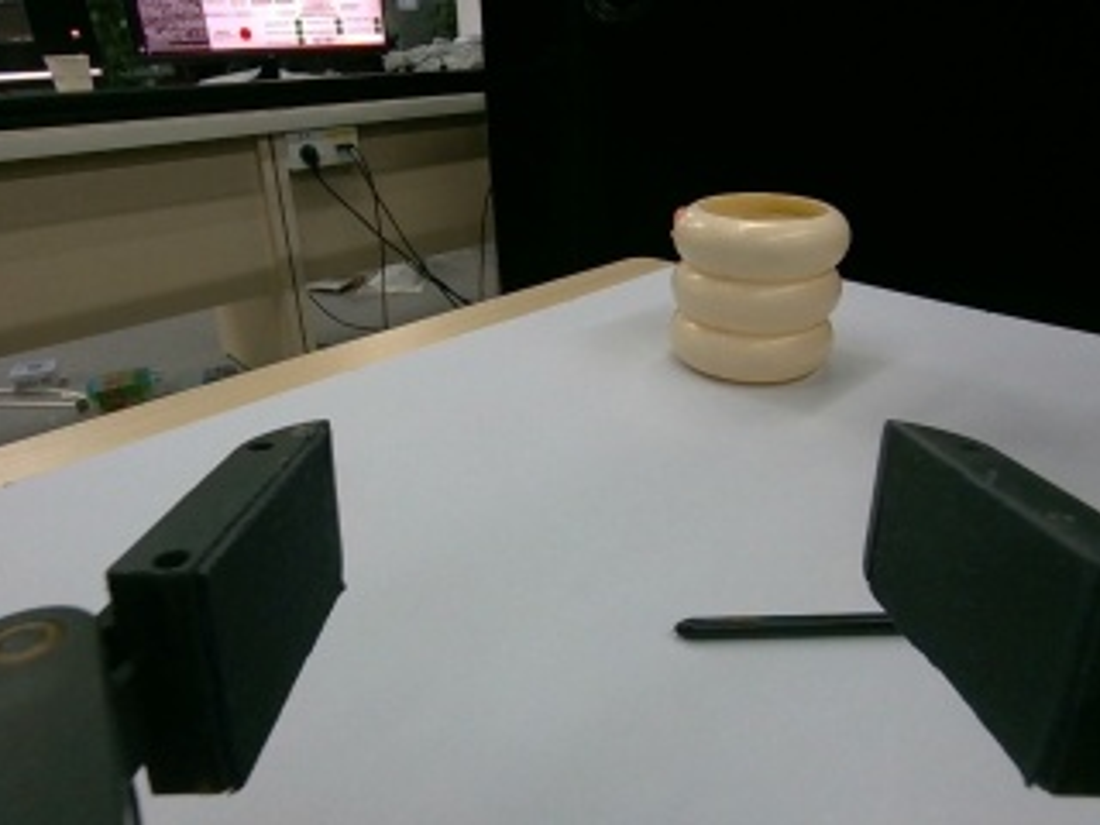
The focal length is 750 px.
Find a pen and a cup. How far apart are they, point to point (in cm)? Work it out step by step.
Pen: at (812, 627), depth ≈ 27.1 cm
Cup: at (764, 242), depth ≈ 41.3 cm
Gap across the image ≈ 17.4 cm
Depth gap = 41.3 - 27.1 = 14.2 cm
Total distance = √(gap across the image² + depth gap²) = √(17.4² + 14.2²) = 22.5 cm
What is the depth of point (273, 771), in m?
0.22
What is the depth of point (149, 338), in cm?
224.3
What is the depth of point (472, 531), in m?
0.33
